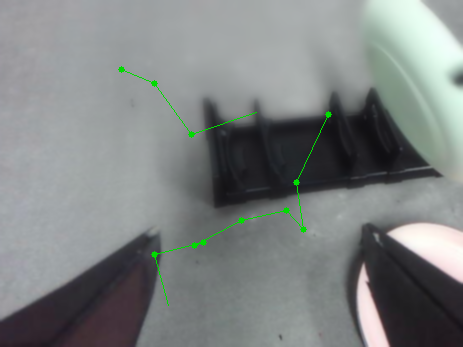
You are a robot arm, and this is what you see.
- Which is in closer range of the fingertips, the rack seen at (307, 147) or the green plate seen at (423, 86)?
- the green plate
